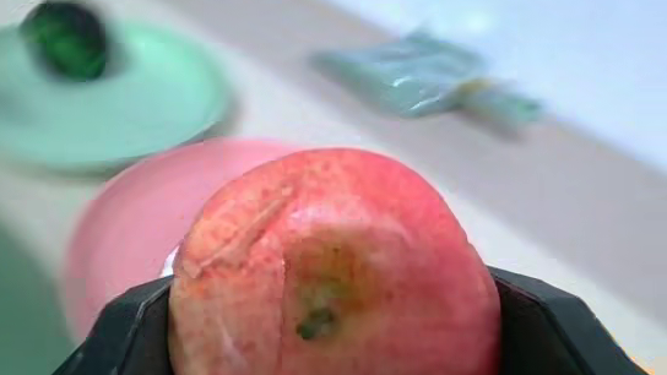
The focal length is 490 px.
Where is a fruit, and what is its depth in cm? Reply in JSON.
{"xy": [335, 302], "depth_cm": 7.6}
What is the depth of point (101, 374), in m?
0.06
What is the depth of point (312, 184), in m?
0.08
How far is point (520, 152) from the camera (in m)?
0.41
